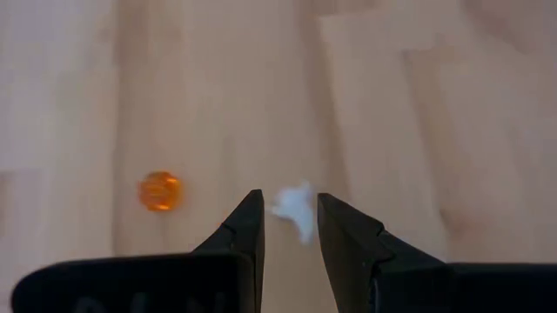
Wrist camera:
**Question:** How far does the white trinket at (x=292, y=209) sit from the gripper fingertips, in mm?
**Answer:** about 49 millimeters

